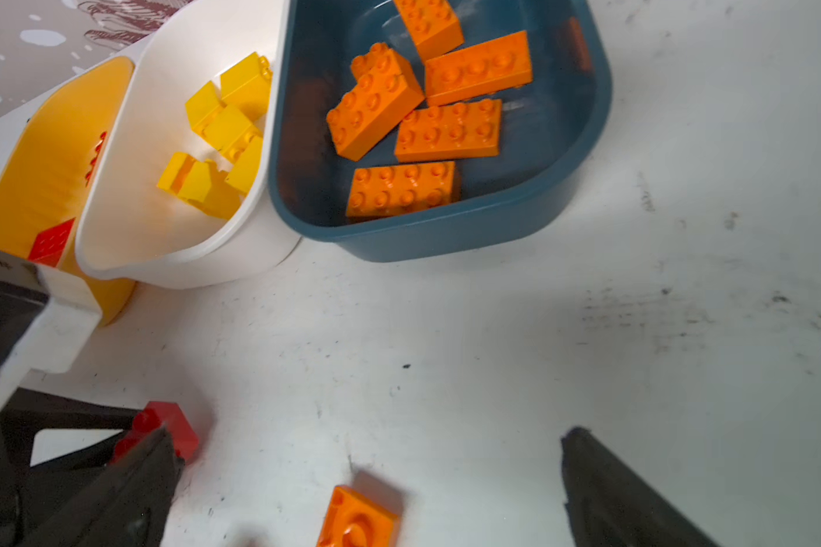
In a horizontally flipped copy of this photo, is the orange brick located at (488, 67) to the right or left of the yellow brick located at (247, 80)?
Answer:
Left
A pointer held at the yellow brick located at (247, 80) should indicate the orange brick located at (488, 67). Which way in the image does it aim horizontally, right or left?
Answer:
Right
